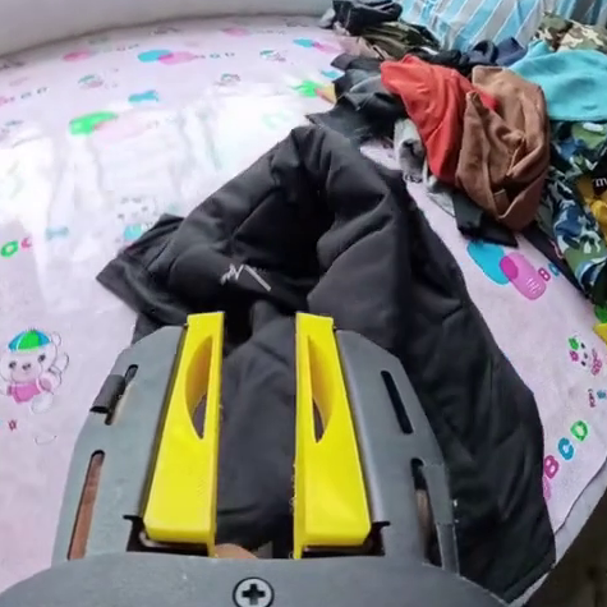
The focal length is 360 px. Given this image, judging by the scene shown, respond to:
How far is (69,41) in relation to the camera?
3.086 ft

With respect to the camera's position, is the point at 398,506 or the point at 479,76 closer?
the point at 398,506

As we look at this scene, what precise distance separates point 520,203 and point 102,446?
82.4cm

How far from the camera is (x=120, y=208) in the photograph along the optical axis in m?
0.517

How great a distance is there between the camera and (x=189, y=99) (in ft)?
2.476

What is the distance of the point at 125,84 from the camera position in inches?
30.04

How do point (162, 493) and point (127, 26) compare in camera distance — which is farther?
point (127, 26)

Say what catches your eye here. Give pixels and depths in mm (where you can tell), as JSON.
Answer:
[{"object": "puffy black jacket", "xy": [340, 262]}, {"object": "pink patterned bed sheet", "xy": [8, 211], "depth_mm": 466}]

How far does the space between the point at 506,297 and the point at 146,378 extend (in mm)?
653

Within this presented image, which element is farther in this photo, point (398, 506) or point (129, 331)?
point (129, 331)

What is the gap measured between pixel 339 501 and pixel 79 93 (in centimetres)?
103.4

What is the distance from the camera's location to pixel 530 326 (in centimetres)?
57.4

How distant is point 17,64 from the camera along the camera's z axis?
0.809 m

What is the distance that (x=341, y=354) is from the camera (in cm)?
10.4

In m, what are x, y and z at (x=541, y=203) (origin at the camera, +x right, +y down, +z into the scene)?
(0.546, -0.227, 0.718)

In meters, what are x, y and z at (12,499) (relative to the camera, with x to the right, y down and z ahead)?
(-0.301, 0.207, 0.261)

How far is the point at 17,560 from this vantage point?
0.228 m

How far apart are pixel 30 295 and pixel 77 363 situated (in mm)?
137
